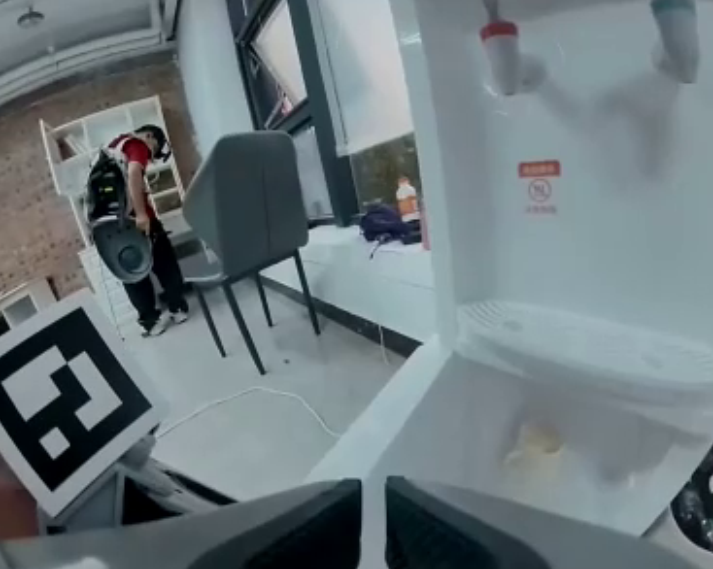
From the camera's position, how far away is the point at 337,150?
145.6cm

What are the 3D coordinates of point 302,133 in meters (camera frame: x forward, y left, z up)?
(1.864, 0.358, 1.002)

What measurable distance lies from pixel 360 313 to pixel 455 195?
3.059ft

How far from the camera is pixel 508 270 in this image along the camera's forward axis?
25.9cm

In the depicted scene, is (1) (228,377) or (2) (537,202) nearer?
(2) (537,202)

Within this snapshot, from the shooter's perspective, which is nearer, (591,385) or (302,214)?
(591,385)

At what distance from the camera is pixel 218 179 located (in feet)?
2.571

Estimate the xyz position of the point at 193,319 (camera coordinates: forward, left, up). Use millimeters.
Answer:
(1950, 1170, -221)

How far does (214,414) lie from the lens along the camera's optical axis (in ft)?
2.993

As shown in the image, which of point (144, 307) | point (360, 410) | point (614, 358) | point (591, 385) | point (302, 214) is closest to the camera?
point (614, 358)

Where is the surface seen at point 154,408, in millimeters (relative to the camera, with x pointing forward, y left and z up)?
(100, 84, -48)

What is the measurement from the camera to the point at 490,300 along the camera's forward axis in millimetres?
277

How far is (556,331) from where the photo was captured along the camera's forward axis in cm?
20.7

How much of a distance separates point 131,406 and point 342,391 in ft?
2.824

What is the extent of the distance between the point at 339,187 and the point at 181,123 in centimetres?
223.5

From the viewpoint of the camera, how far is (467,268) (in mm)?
273

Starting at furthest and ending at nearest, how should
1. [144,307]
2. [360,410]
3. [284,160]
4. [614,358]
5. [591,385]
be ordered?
[144,307] → [284,160] → [360,410] → [591,385] → [614,358]

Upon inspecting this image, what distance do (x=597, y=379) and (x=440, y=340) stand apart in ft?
0.568

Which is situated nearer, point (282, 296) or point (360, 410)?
point (360, 410)

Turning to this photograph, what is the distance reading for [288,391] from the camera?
0.956 m

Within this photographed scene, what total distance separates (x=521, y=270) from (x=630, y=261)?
93 millimetres

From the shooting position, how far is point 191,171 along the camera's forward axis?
2.695m

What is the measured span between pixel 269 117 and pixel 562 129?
2.335m
